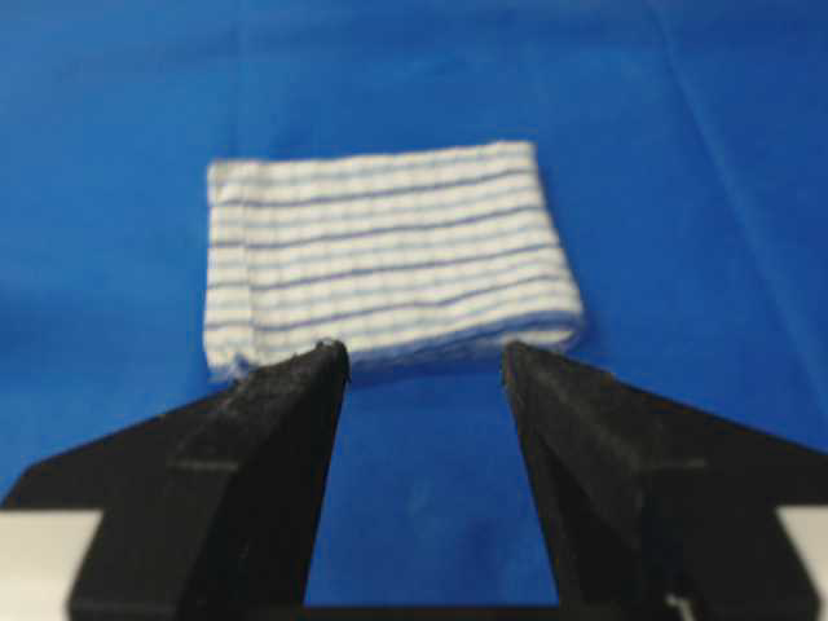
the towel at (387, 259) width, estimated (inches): 7.1
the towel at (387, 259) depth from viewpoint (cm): 42.9
